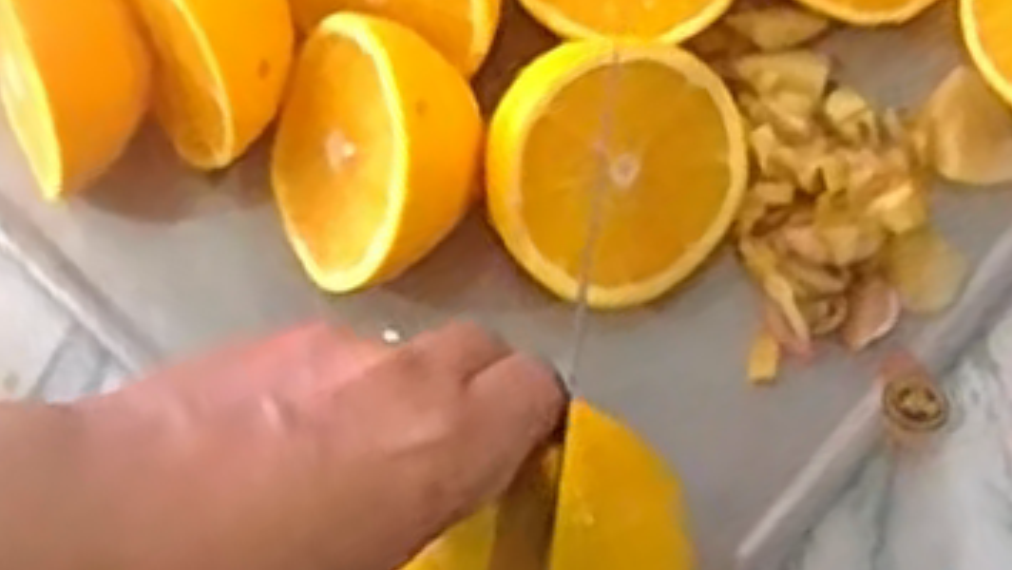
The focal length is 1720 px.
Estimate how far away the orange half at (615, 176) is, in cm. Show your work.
Edge pixels: (598, 41), (598, 312)
Real span ≈ 7.7 cm
Span in pixels = 312 − 41 = 271 px
Depth = focal length × real span / span in pixels = 1720 × 7.7 / 271 = 48.9 cm
